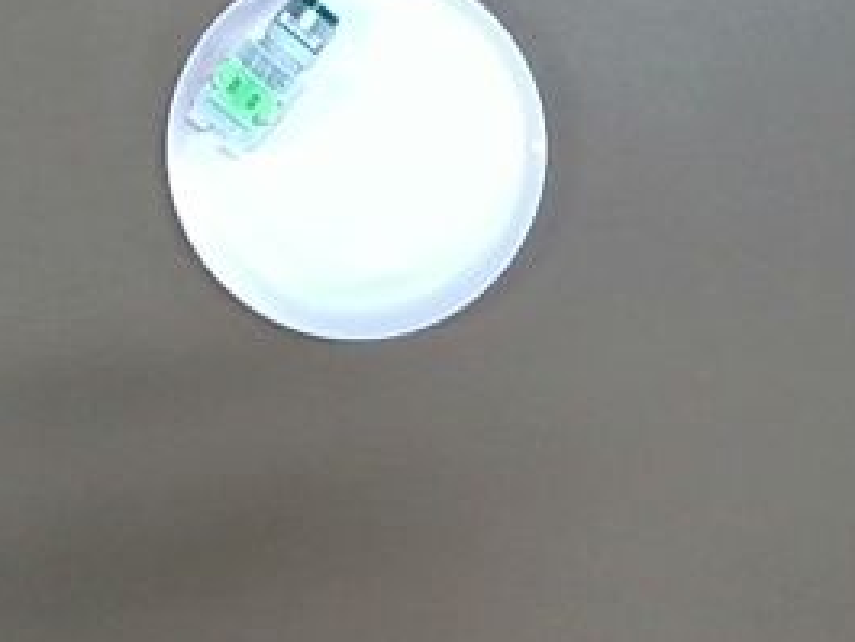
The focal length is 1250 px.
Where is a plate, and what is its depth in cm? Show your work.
Position in the image: (417, 204)
Edge pixels: (166, 150), (550, 150)
Span in pixels = 550 - 166 = 384 px
True span: about 18.8 cm
Depth = focal length * true span / span in pixels = 1250 * 18.8 / 384 = 61.2 cm
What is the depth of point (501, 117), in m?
0.614
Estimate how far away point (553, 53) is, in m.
0.616
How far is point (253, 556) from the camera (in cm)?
64.6
